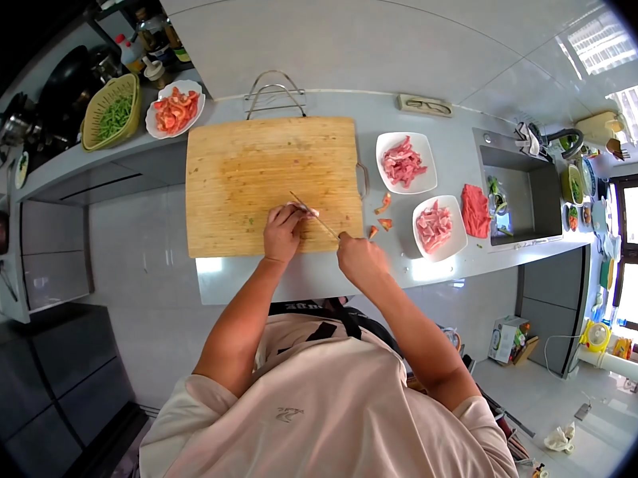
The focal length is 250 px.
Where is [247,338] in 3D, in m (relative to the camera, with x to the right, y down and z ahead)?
(-0.114, 0.160, 0.359)

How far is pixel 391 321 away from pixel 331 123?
0.505m

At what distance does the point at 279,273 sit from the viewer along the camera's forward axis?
52.3cm

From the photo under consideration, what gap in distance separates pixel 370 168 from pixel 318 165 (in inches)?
5.61

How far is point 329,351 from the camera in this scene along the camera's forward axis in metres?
0.369

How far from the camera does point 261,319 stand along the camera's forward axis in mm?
422

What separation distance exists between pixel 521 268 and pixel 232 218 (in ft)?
7.005

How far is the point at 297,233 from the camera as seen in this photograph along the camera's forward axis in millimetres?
567

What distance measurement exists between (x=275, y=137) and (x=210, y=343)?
0.500m

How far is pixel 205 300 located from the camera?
60.0 cm

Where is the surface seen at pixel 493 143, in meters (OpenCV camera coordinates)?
(0.643, -0.355, 0.680)

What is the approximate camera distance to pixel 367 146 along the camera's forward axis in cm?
64.1

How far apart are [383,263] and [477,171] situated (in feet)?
1.784

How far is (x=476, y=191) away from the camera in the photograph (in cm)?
66.7

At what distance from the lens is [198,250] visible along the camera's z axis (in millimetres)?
583

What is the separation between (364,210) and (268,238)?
26.3cm

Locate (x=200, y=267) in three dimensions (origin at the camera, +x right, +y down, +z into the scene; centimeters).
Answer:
(-104.5, 24.7, 197.4)

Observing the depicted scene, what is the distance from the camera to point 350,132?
0.608 meters
